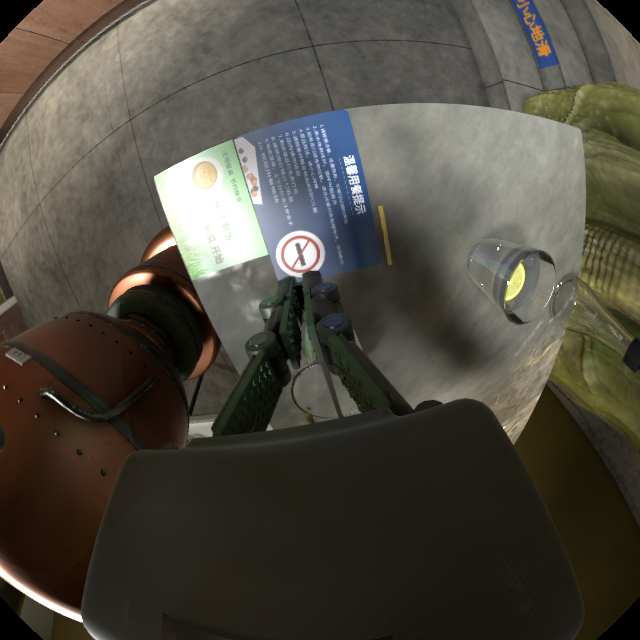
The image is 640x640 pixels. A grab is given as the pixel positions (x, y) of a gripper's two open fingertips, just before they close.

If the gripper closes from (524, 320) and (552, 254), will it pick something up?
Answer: No

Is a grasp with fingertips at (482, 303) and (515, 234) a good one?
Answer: Yes

